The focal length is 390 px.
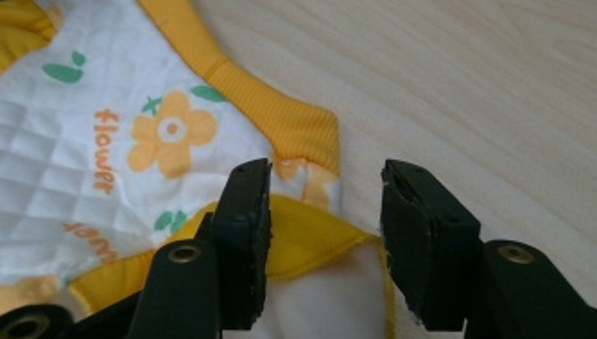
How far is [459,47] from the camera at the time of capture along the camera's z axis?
0.156 metres

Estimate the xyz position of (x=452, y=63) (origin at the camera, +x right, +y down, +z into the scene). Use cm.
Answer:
(6.1, -4.2, 15.4)

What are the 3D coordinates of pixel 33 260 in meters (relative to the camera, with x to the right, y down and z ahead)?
(-0.067, 0.023, 0.096)

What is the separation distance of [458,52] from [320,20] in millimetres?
58

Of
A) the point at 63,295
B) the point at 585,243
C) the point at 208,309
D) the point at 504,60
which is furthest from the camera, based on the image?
the point at 504,60

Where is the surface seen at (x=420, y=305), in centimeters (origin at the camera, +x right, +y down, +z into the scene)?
(2.4, 2.7, 7.6)

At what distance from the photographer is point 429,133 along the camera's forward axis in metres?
0.144

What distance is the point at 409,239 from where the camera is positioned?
0.081 m

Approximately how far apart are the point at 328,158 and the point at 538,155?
77 mm

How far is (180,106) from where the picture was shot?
0.413ft

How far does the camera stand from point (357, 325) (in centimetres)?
11.5

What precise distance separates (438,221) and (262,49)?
0.115 metres

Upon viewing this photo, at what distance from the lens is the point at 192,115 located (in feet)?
0.407

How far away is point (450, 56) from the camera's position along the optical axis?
0.155 m

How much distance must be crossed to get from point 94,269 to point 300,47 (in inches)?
4.39

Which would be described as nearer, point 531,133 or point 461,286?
point 461,286

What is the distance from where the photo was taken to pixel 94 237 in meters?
0.108

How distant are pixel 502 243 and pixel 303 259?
0.044 m

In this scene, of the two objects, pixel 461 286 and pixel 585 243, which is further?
pixel 585 243

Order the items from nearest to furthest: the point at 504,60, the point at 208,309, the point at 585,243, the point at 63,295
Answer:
the point at 208,309 < the point at 63,295 < the point at 585,243 < the point at 504,60

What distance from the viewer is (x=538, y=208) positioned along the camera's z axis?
13.2 cm

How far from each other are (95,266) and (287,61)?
0.336 ft

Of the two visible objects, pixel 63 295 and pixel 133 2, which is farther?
pixel 133 2
